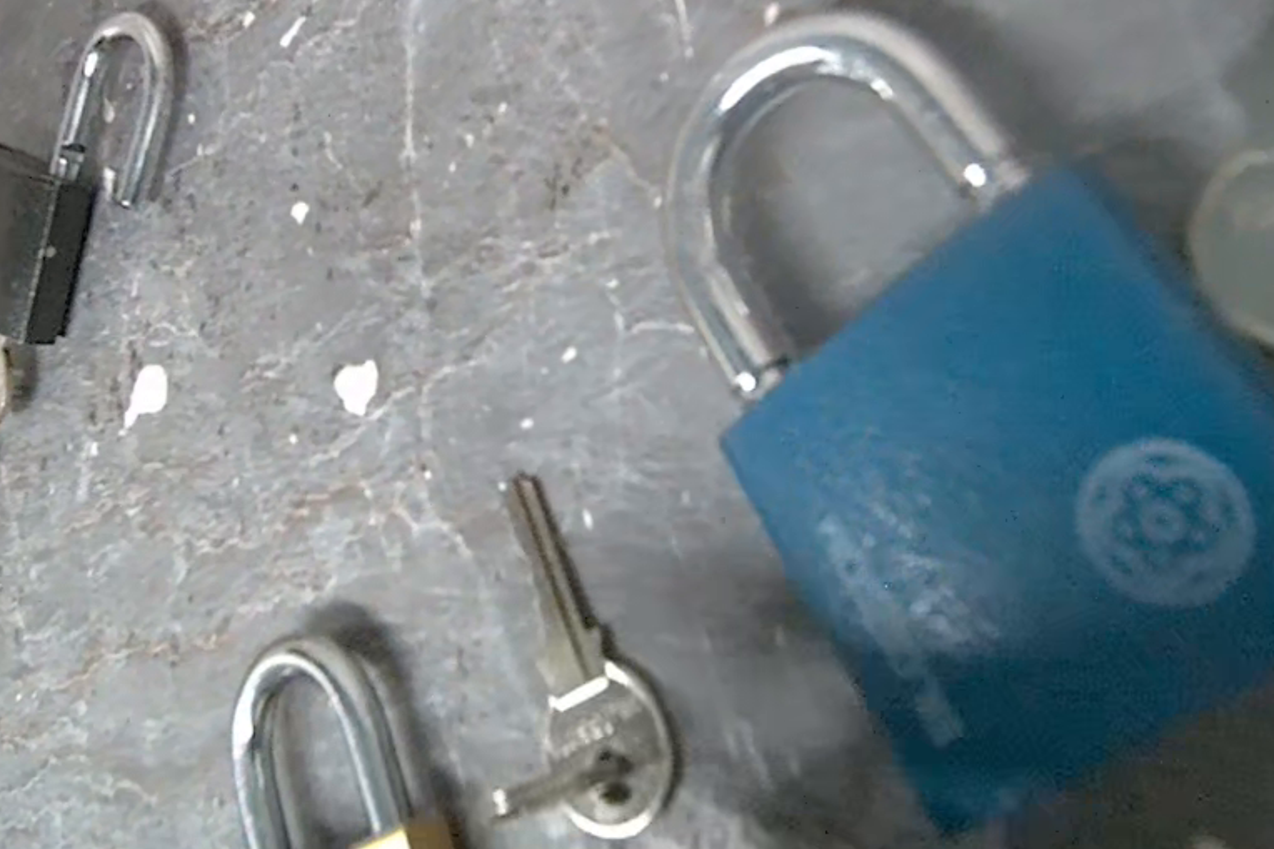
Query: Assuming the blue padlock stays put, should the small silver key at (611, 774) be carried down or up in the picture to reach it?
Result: up
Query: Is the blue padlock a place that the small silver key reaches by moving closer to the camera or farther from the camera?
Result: closer
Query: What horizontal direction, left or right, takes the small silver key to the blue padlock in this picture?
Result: right
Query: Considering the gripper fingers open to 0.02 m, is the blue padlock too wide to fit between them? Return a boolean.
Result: true
